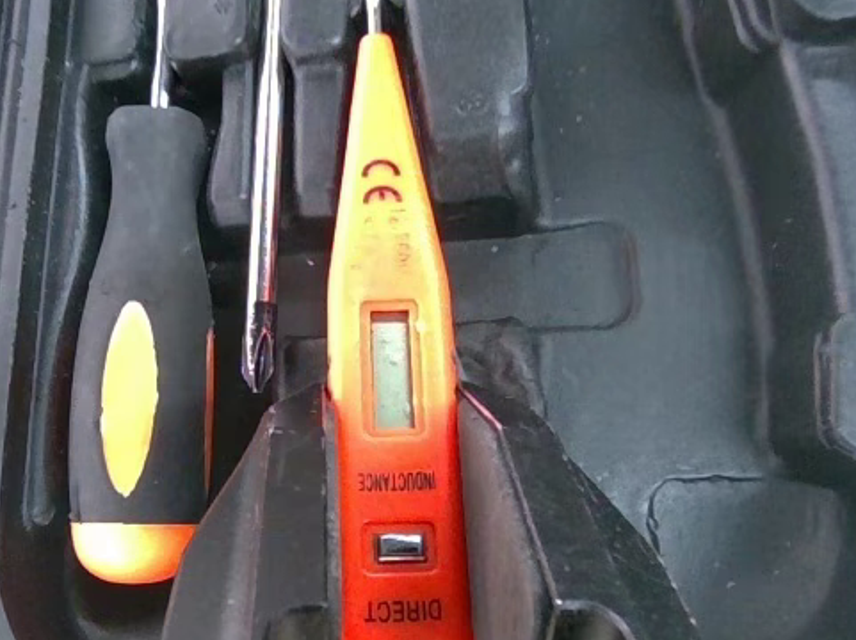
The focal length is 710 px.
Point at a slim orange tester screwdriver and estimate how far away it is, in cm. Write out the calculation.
Location: (394, 390)
Edges: (330, 355), (452, 351)
Size in the image = sqrt((452 - 330)**2 + (355 - 351)**2) = 122 px
Actual size ~ 1.6 cm
Distance from the camera = focal length * actual size / size in the image = 710 * 1.6 / 122 = 9.3 cm
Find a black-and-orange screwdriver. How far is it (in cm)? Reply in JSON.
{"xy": [134, 390], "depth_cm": 11.4}
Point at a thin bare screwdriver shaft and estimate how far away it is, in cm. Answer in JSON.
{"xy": [267, 175], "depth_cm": 12.0}
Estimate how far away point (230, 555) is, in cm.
6.6
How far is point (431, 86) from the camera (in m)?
0.113
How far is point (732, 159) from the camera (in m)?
0.117
